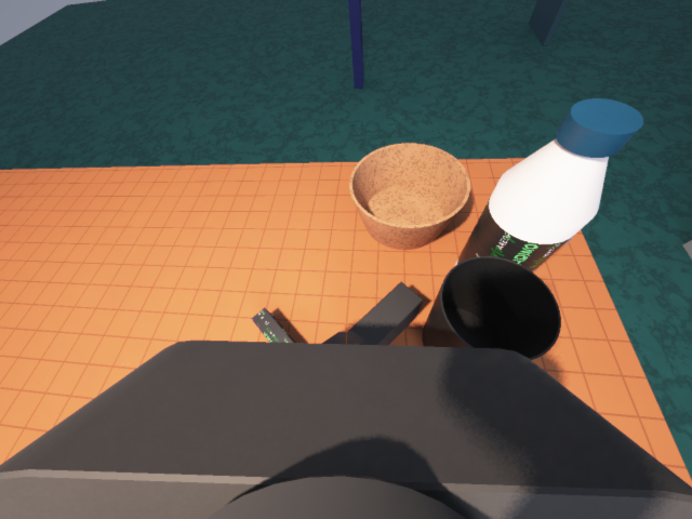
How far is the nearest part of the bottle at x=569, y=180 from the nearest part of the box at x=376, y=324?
Roughly 0.057 metres
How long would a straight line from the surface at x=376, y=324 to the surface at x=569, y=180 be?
Roughly 0.155 metres
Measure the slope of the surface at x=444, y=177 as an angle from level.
Roughly 77°
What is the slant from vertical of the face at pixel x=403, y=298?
Roughly 90°
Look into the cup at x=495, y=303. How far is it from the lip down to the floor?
Roughly 0.092 metres
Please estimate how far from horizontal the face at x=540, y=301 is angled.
Roughly 89°
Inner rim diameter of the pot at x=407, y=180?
Roughly 0.117 metres
